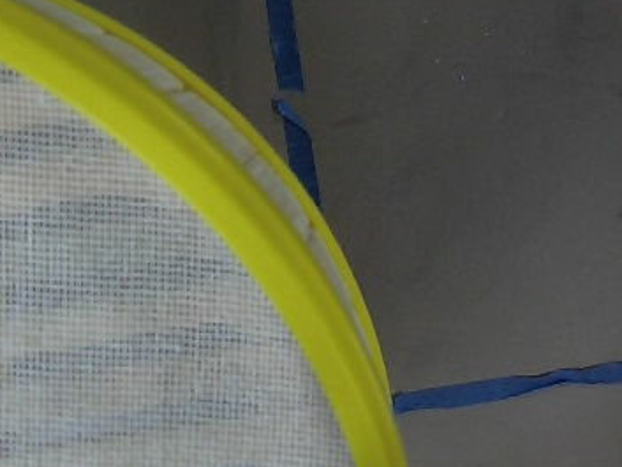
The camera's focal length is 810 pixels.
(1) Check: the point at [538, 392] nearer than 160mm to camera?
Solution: No
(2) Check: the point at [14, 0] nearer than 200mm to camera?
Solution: Yes
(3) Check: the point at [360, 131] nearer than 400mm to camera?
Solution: Yes
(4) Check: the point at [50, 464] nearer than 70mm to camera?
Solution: No
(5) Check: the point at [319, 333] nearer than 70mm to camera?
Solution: No
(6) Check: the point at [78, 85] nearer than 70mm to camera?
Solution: No
